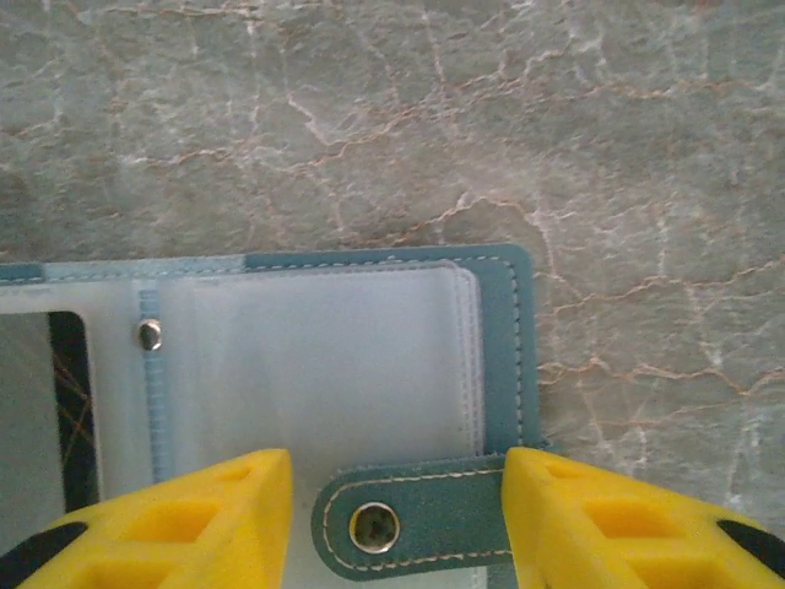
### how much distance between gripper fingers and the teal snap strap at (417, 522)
Approx. 10 millimeters

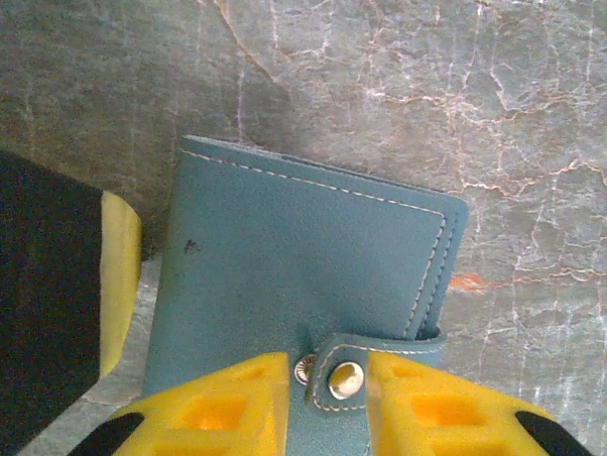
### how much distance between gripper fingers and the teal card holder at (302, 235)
Approx. 32 millimeters

